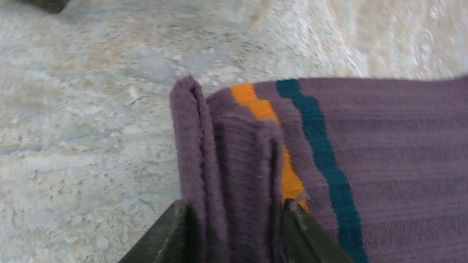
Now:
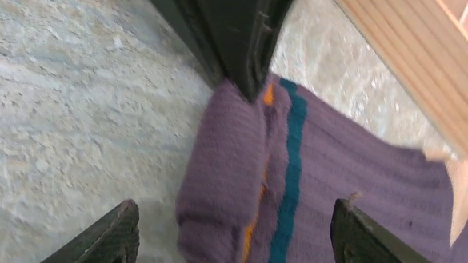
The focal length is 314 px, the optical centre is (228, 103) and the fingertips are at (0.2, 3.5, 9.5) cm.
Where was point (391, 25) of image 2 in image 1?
out of view
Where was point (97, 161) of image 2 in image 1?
[150, 220]
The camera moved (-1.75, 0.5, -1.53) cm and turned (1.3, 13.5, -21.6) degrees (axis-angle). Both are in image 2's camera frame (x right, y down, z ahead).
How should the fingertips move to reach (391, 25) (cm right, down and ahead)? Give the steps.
Same point in image 1: out of view, so can't triangulate
Estimated depth ≈ 20.4 cm
Right of the camera = (x − centre x) × depth / focal length = (391 − 228) × 20.4 / 314 = 10.6 cm
Down from the camera = (y − centre y) × depth / focal length = (25 − 103) × 20.4 / 314 = -5.1 cm
Offset = (right, down, depth) − fingertips = (10.6, -5.1, 20.4) − (0.2, 3.5, 9.5) = (10.4, -8.6, 10.9) cm
Is that point where the fingertips would close? no
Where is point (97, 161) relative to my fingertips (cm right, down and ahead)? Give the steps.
Same point in image 1: (150, 220)
Lens distortion: small
Without the rotation = (150, 220) rotated by (-1.3, -13.5, 21.6) degrees = (20, 185)
Parallax in x = 20 − 97 = -77 px
Pixels from centre = 20 − 228 = -208 px
Depth = (focal length × move right − pixels from centre × move ahead) / parallax = (314 × (-1.75) − (-208) × (-1.53)) / (-77) = (-549.5 − 318.24) / (-77) = -867.74 / (-77) = 11.3 cm
Right of the camera = (x − centre x) × depth / focal length = (97 − 228) × 11.3 / 314 = -4.7 cm
Down from the camera = (y − centre y) × depth / focal length = (161 − 103) × 11.3 / 314 = 2.1 cm
Offset = (right, down, depth) − fingertips = (-4.7, 2.1, 11.3) − (0.2, 3.5, 9.5) = (-4.9, -1.4, 1.8) cm
Is that point where the fingertips would close? no
